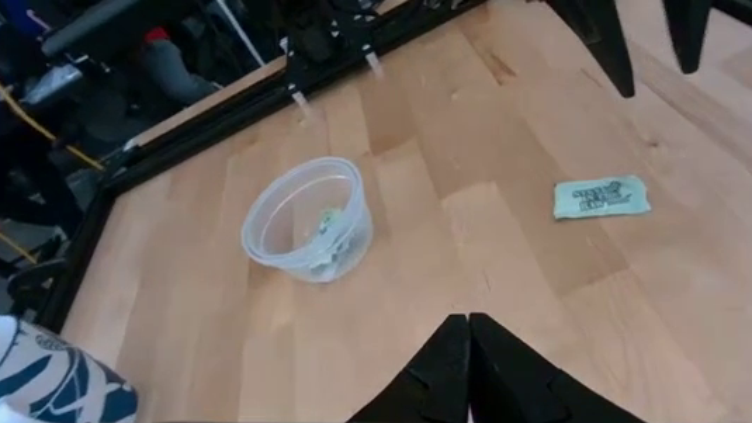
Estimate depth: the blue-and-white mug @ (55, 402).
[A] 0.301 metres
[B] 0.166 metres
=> [A]
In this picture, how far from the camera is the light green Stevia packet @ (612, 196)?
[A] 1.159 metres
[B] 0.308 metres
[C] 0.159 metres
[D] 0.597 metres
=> [B]
